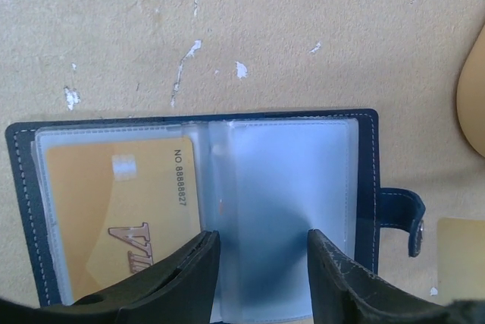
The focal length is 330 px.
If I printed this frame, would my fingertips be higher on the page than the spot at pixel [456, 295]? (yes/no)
Yes
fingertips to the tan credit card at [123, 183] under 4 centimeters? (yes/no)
No
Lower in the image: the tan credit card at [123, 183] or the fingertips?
The fingertips
